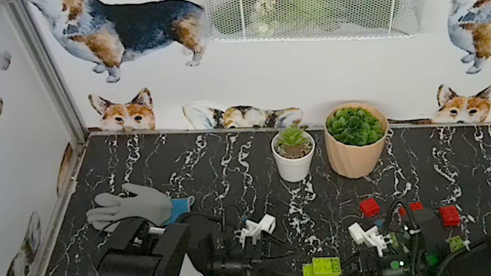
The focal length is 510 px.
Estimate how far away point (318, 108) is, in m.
1.27
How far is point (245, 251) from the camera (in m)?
0.91
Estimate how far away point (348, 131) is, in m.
1.07
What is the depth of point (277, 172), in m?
1.15
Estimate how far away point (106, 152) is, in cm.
121.9
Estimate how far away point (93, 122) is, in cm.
125.7
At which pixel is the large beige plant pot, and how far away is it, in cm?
(355, 134), 107.1 cm
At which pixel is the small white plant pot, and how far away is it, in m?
(294, 150), 1.099 m
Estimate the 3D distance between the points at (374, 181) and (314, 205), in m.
0.15
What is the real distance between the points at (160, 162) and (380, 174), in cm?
51.1
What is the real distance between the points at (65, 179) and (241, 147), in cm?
42.7
